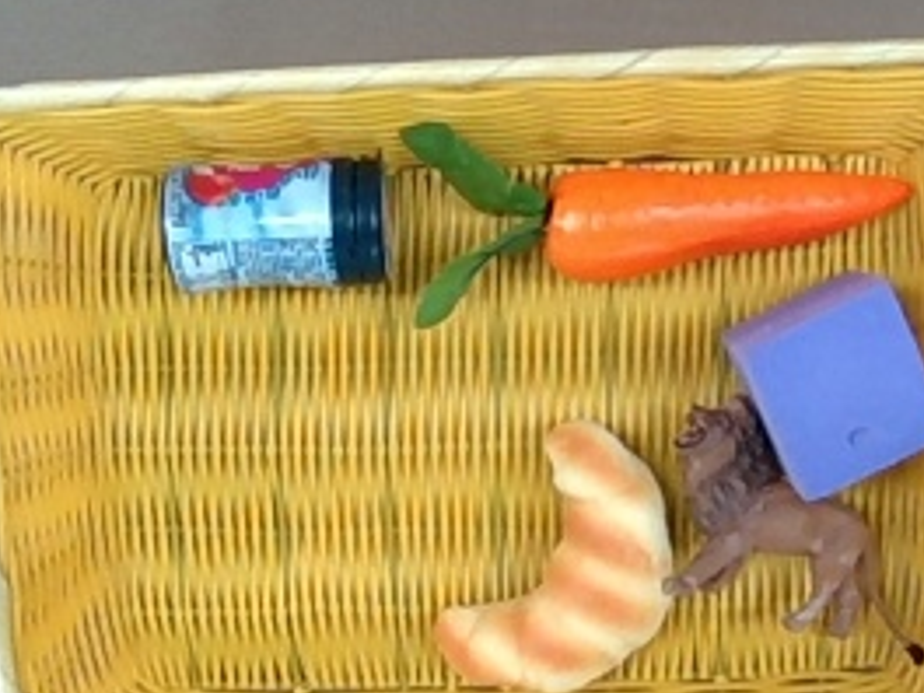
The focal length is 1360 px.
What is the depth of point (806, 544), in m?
0.532
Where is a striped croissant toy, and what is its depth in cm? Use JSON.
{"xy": [547, 642], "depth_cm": 53.5}
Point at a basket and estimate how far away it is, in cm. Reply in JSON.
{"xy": [243, 488], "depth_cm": 55.4}
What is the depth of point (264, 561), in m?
0.561
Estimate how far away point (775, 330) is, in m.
0.492
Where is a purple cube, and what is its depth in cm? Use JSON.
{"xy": [834, 372], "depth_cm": 48.6}
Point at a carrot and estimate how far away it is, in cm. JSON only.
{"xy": [607, 222], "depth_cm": 50.0}
